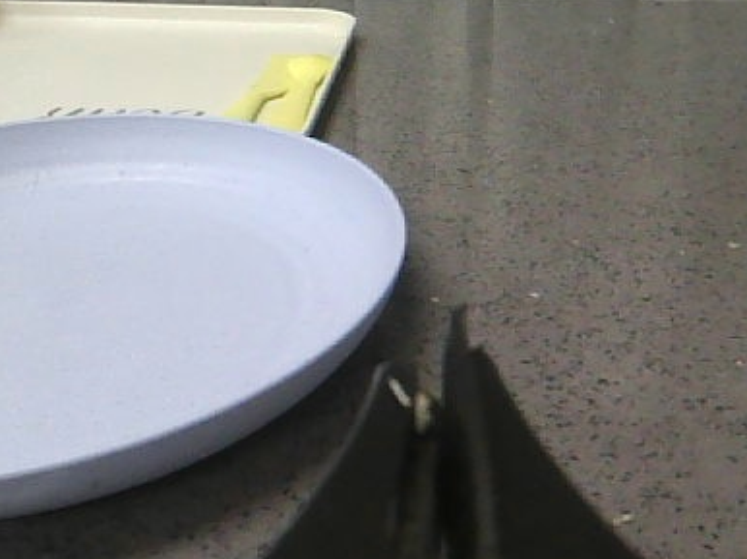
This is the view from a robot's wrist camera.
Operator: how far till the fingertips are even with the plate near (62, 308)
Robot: 183 mm
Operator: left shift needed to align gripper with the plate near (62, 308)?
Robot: Yep
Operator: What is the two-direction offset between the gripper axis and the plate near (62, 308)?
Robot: 123 mm to the left; 84 mm down
